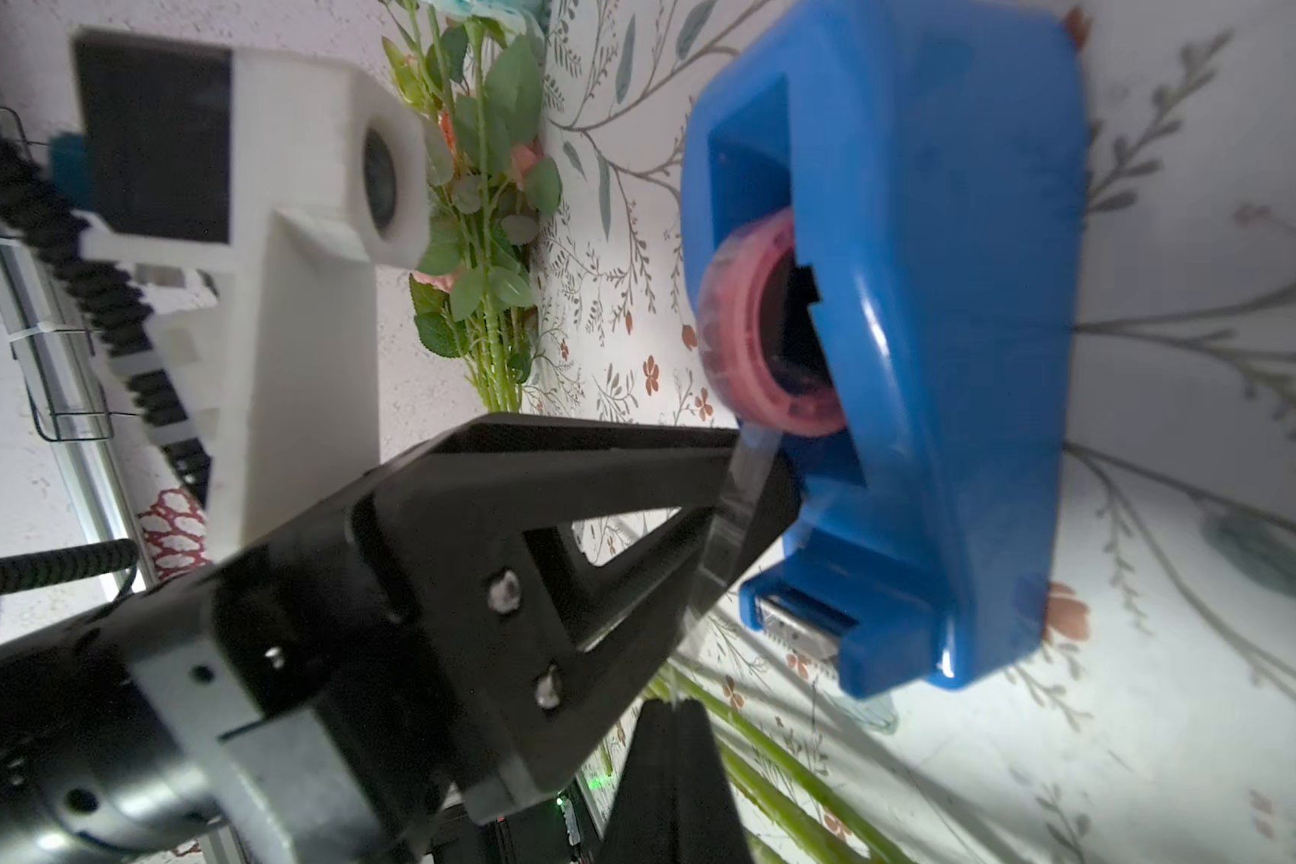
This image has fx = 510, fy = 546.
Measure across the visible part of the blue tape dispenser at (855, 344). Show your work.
Real size: about 6.6 cm
Edge pixels: (700, 336), (1068, 356)
Size in pixels = sqrt((1068 - 700)^2 + (356 - 336)^2) = 369 px
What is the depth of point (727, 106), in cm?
9.7
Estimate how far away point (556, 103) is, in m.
0.29
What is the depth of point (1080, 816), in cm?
10.2
